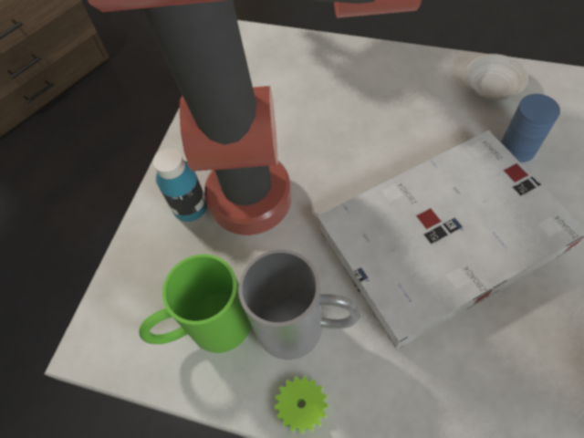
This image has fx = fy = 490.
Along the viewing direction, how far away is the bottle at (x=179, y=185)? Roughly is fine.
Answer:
about 52 centimetres
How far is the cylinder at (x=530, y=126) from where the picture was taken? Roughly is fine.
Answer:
about 53 centimetres
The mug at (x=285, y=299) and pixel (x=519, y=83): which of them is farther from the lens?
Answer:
pixel (x=519, y=83)
